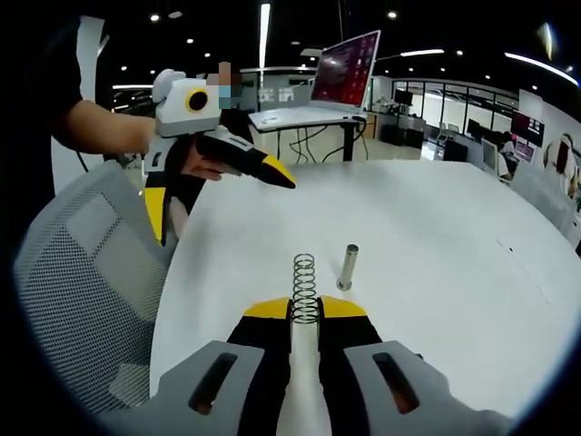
From where the picture was taken, the pin at (347, 265) is about 7.2 inches away.
The distance between the lens and the point at (236, 205) is 14.3 inches.
The camera is separated from the point at (410, 232) by 10.9 inches.
Of the point at (292, 185) and the point at (305, 305), the camera is closer to the point at (305, 305).
